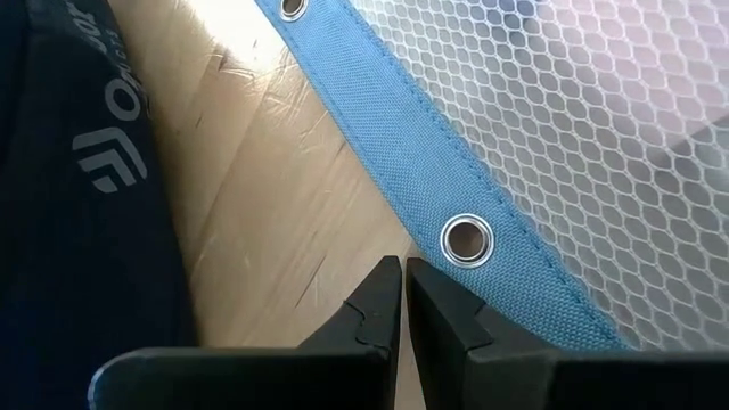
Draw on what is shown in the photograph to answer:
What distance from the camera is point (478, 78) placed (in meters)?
0.110

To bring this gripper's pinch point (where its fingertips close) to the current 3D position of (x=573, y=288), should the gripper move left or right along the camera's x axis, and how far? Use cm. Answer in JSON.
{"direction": "right", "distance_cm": 4.0}

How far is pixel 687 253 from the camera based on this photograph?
0.083m

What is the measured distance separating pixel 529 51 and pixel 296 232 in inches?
3.65

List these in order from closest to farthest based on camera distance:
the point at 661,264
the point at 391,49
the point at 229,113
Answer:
the point at 661,264 < the point at 391,49 < the point at 229,113

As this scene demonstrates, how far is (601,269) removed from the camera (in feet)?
0.294

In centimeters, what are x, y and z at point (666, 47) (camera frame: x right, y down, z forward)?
(7.5, -4.1, 9.2)

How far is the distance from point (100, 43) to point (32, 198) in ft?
0.257

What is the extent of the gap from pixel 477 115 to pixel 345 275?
0.064 metres

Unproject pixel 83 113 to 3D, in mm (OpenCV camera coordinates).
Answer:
(-104, -35, 134)

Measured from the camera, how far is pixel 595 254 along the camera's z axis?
0.297 ft

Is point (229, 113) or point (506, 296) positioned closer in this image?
point (506, 296)

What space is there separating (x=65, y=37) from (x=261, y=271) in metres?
0.115

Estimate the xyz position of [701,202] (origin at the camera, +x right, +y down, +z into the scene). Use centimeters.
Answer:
(7.7, -0.2, 8.4)

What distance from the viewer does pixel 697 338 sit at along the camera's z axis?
0.080 metres

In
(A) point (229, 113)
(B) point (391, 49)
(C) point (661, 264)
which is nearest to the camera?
(C) point (661, 264)

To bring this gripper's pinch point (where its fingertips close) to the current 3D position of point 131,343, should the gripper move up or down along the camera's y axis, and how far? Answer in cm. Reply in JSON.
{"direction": "down", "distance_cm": 2.7}

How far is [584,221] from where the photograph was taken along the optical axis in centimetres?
9.3

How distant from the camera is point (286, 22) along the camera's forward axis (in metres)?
0.135

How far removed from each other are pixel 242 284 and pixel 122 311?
0.133 feet

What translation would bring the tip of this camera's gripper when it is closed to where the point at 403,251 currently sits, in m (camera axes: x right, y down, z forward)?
(0.001, -0.006, 0.003)

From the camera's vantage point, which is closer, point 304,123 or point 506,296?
point 506,296

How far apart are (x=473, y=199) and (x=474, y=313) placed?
0.040m

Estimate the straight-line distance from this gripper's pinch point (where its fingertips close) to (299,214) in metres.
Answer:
0.044

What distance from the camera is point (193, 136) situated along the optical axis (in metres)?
0.162

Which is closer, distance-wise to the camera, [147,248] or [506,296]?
[506,296]

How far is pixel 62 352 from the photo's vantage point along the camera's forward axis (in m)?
0.112
